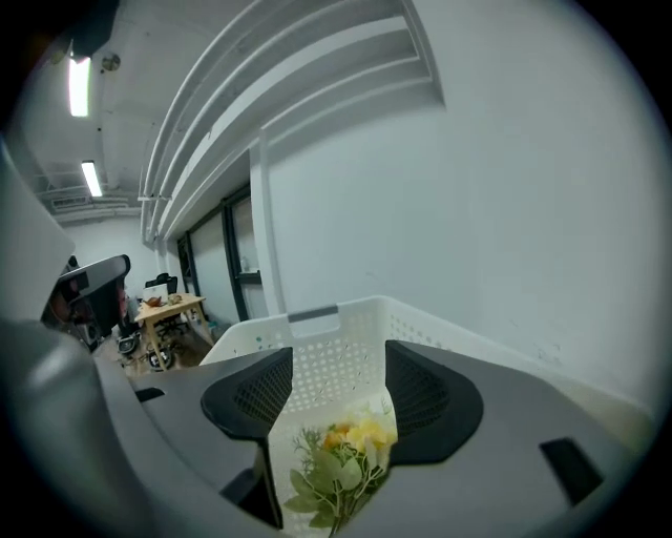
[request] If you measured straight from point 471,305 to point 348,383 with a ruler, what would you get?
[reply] That's roughly 52.6 centimeters.
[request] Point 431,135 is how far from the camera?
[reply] The depth is 43.6 centimeters.
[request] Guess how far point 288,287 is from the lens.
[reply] It's roughly 87.8 centimeters from the lens.
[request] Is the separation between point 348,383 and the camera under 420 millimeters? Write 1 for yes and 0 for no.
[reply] 1
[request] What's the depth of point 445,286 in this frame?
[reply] 51.6 centimeters from the camera.
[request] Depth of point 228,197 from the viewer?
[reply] Looks like 140.0 centimeters.
